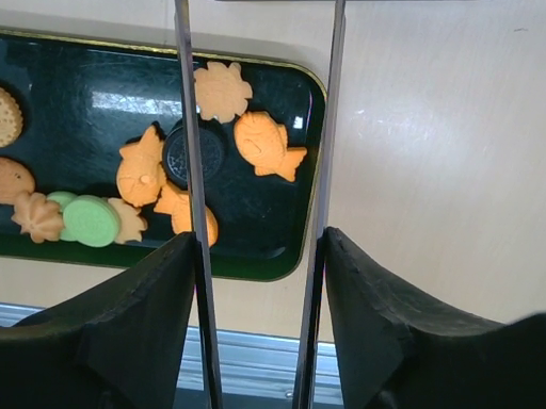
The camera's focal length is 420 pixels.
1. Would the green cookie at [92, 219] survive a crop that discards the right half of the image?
Yes
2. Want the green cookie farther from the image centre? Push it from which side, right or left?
Right
